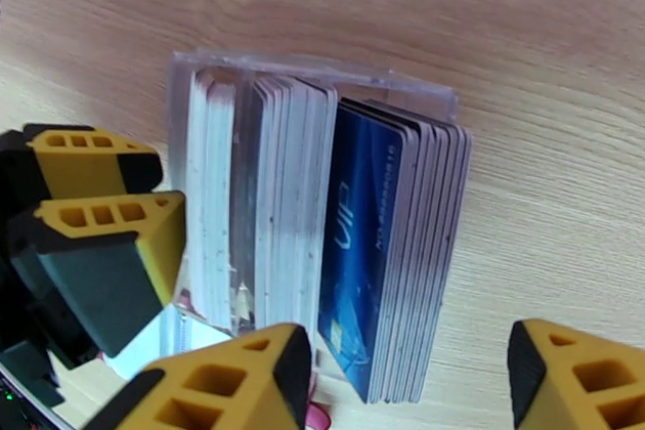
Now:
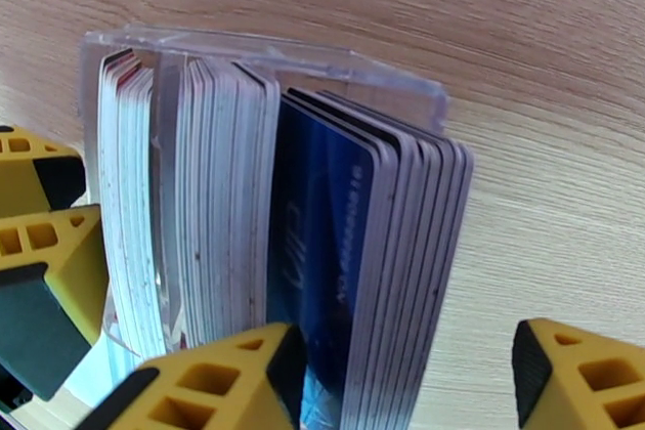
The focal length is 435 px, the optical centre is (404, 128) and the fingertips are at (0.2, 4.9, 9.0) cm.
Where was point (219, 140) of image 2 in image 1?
[293, 133]
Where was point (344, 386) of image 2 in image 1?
[377, 321]
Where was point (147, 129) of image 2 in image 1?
[231, 127]
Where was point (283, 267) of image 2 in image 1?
[334, 235]
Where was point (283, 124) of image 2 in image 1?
[338, 121]
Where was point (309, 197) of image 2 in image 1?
[356, 176]
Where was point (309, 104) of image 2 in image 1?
[357, 107]
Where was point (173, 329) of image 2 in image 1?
[238, 292]
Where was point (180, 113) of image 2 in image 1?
[264, 112]
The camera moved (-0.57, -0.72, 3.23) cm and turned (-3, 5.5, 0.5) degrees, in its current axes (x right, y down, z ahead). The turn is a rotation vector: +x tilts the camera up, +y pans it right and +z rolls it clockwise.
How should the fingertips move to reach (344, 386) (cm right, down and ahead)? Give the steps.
Match in image 1: (377, 321)
Lens distortion: too large to triangulate
Depth ≈ 7.4 cm
Right of the camera ≈ -1.2 cm
Down from the camera ≈ 5.2 cm
From the fingertips = (right, down, depth) - fingertips = (-1.2, 5.2, 7.4) - (0.2, 4.9, 9.0) = (-1.4, 0.3, -1.6) cm
Would the fingertips close on that exact spot? yes
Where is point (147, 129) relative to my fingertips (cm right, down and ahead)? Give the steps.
Match in image 1: (231, 127)
Lens distortion: too large to triangulate
Depth ≈ 8.6 cm
Right of the camera ≈ -5.9 cm
Down from the camera ≈ 0.0 cm
From the fingertips = (right, down, depth) - fingertips = (-5.9, 0.0, 8.6) - (0.2, 4.9, 9.0) = (-6.1, -4.9, -0.4) cm
Would the fingertips close on that exact spot? no
